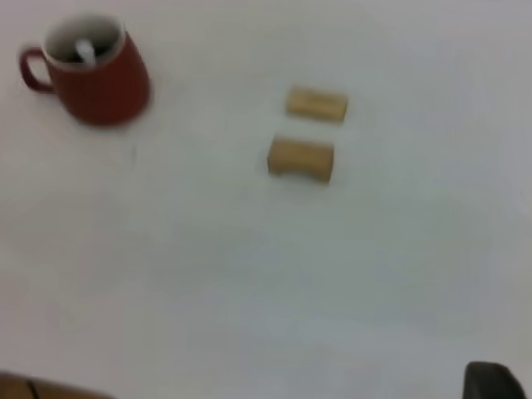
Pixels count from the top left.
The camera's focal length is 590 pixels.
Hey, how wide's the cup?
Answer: about 92 mm
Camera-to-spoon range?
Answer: about 598 mm
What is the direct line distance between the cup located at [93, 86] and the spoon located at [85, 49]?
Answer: about 49 mm
